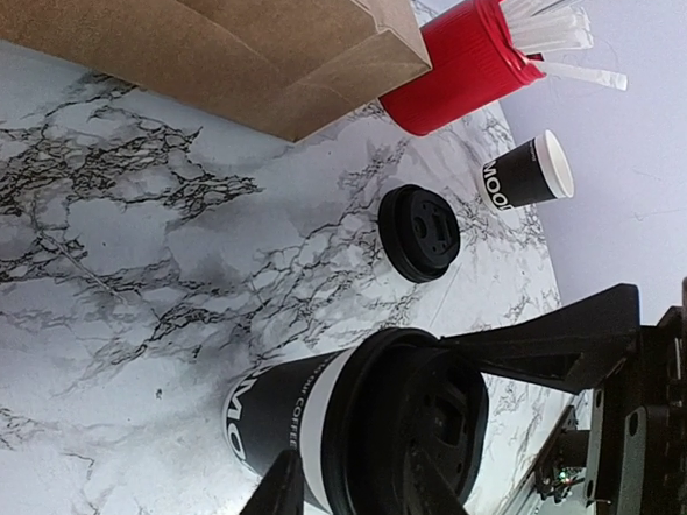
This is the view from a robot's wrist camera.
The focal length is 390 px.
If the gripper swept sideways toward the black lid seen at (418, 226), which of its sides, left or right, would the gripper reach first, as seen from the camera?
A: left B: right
A
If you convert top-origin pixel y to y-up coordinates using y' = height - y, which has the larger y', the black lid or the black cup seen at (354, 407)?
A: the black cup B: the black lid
B
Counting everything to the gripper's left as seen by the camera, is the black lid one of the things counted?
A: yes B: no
B
